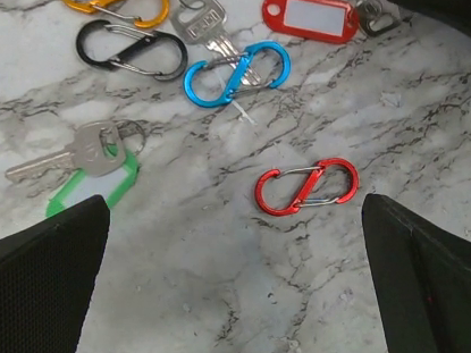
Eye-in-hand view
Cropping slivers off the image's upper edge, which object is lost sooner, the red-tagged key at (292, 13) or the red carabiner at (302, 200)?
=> The red-tagged key.
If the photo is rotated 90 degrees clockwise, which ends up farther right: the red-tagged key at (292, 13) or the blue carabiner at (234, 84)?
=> The red-tagged key.
